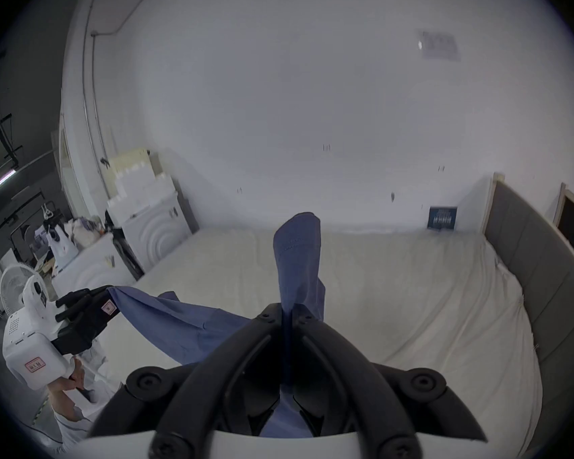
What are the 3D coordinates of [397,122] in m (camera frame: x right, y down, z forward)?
(0.537, -0.512, 0.727)

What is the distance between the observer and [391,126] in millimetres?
750

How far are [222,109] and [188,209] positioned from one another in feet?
3.225

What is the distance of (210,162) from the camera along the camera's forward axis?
1.282 m

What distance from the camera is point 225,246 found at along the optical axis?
1.162m

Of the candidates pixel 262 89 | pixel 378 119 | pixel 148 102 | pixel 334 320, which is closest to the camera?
pixel 334 320

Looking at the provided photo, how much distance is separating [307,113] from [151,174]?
4.113 feet

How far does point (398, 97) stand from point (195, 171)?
147.5 cm

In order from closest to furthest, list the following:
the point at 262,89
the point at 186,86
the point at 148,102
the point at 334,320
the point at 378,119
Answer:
the point at 334,320, the point at 378,119, the point at 262,89, the point at 186,86, the point at 148,102

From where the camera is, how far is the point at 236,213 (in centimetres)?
141.7

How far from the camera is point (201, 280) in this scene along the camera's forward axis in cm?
90.5

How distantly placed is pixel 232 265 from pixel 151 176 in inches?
40.44

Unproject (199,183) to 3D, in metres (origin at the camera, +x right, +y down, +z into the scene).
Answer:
(-0.712, -0.369, 1.429)

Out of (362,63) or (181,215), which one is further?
(181,215)

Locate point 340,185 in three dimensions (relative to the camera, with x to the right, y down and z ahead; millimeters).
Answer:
(297, -245, 1011)

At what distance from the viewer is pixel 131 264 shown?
3.593 feet

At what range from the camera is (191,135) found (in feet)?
4.021

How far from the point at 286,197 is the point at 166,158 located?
4.017 ft

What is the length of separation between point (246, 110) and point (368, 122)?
705mm

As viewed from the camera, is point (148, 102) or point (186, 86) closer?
point (186, 86)

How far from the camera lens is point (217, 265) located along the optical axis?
99.5cm

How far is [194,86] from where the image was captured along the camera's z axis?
996 millimetres
